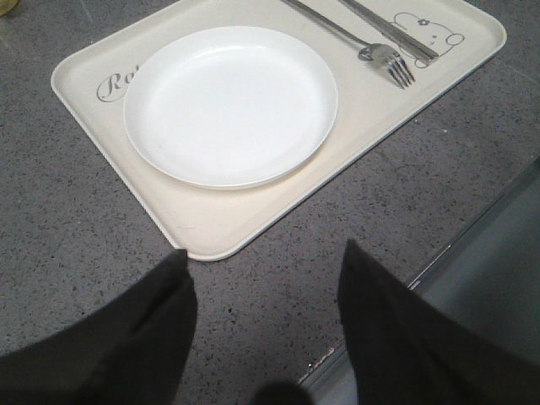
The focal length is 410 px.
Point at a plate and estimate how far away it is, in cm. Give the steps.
Position in the image: (231, 105)
Endpoints: (124, 107), (337, 107)
Apparent size = 337 - 124 = 213 px
Real size ≈ 18.3 cm
Distance from the camera = focal length · real size / apparent size = 410 · 18.3 / 213 = 35.2 cm
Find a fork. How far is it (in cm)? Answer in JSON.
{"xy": [381, 54], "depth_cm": 39.3}
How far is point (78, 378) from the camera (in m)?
0.061
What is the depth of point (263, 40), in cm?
41.0
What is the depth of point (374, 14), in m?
0.433
